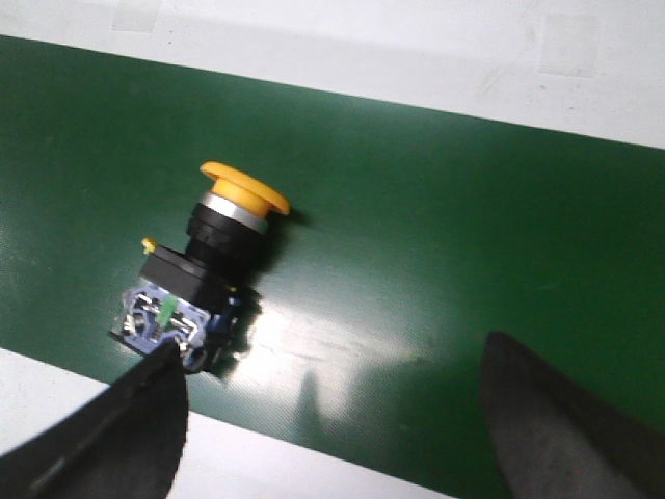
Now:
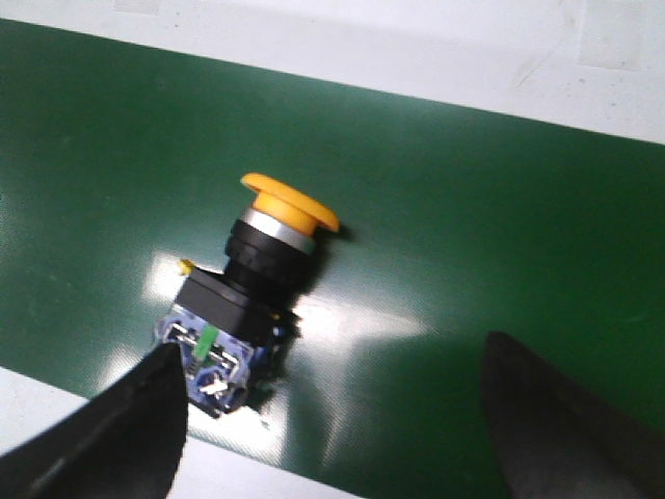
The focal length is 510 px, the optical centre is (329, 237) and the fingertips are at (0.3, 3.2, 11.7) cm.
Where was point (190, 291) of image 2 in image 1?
[153, 265]
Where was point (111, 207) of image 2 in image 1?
[88, 198]
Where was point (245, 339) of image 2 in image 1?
[203, 306]
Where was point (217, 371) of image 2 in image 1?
[177, 335]
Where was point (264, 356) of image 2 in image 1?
[222, 324]
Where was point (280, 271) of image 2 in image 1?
[234, 247]
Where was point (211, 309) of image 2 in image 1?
[172, 280]
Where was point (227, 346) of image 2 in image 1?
[186, 313]
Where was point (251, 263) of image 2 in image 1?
[208, 240]
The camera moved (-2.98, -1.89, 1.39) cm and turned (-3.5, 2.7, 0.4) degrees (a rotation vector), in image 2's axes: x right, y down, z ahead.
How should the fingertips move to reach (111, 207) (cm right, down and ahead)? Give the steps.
In image 1: (88, 198)
Lens distortion: small
Without the rotation = (88, 198) rotated by (3.5, -2.7, -0.4) degrees = (56, 167)
Disparity in x = 56 − 111 = -55 px
Pixels from centre = 56 − 329 = -273 px
Depth = (focal length × move right − pixels from centre × move ahead) / disparity = (510 × (-2.98) − (-273) × 1.39) / (-55) = (-1519.8 − (-379.47)) / (-55) = -1140.33 / (-55) = 20.7 cm
Right of the camera = (x − centre x) × depth / focal length = (111 − 329) × 20.7 / 510 = -8.8 cm
Down from the camera = (y − centre y) × depth / focal length = (207 − 237) × 20.7 / 510 = -1.2 cm
Offset = (right, down, depth) − fingertips = (-8.8, -1.2, 20.7) − (0.3, 3.2, 11.7) = (-9.1, -4.4, 9.0) cm
Between the fingers? no
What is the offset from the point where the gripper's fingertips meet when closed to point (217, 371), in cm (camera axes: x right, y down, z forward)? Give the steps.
In image 1: (177, 335)
Lens distortion: small
Without the rotation = (177, 335) rotated by (3.5, -2.7, -0.4) degrees = (153, 305)
Disparity in y = 305 − 371 = -66 px
Pixels from centre = 305 − 237 = 68 px
Depth = (focal length × move down − pixels from centre × move ahead) / disparity = (510 × (-1.89) − 68 × 1.39) / (-66) = (-963.9 − 94.52) / (-66) = -1058.42 / (-66) = 16.0 cm
Right of the camera = (x − centre x) × depth / focal length = (217 − 329) × 16.0 / 510 = -3.5 cm
Down from the camera = (y − centre y) × depth / focal length = (371 − 237) × 16.0 / 510 = 4.2 cm
Offset = (right, down, depth) − fingertips = (-3.5, 4.2, 16.0) − (0.3, 3.2, 11.7) = (-3.8, 1.0, 4.3) cm
Between the fingers? no
